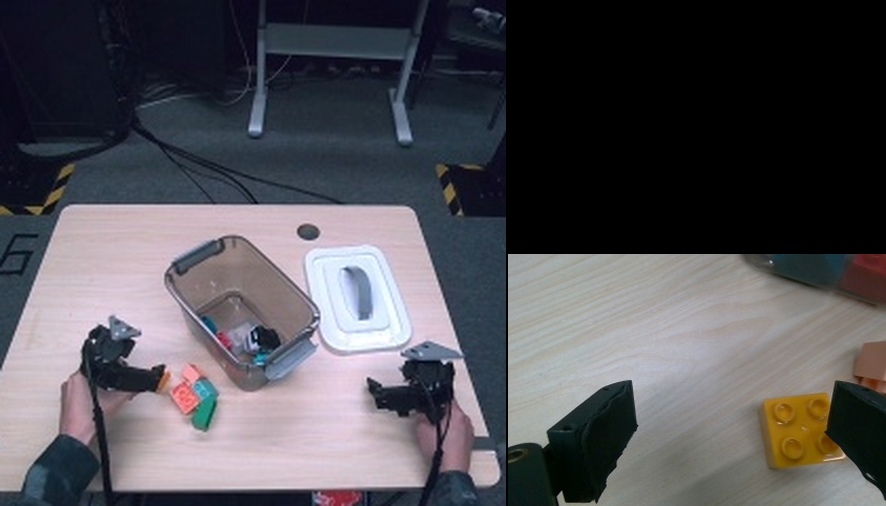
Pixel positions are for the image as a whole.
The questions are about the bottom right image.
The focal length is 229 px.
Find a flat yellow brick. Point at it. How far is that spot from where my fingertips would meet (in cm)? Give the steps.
Where the fingertips would meet: pixel (731, 395), depth ~ 11.4 cm
Flat yellow brick: pixel (797, 428), depth ~ 11.0 cm
Ahead = object depth - fingertip depth = 11.0 - 11.4 = -0.4 cm
Right of the fingertips ~ 3.1 cm
Down from the fingertips ~ 1.6 cm
Total distance = sqrt(ahead**2 + right**2 + down**2) = sqrt((-0.4)**2 + 3.1**2 + 1.6**2) = 3.5 cm
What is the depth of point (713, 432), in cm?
12.5
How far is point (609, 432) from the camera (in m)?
0.075
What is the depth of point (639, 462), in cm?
12.1
